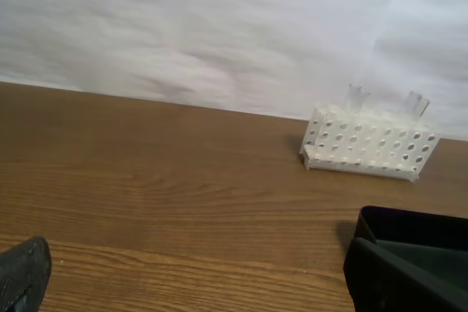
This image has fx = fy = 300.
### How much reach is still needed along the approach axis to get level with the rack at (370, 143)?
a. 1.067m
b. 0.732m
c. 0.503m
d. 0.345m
d.

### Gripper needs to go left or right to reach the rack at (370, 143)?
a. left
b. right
b.

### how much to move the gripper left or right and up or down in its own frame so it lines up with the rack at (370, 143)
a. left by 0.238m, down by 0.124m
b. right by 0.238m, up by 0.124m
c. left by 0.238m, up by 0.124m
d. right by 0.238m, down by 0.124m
d.

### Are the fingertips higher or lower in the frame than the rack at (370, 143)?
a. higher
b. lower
b.

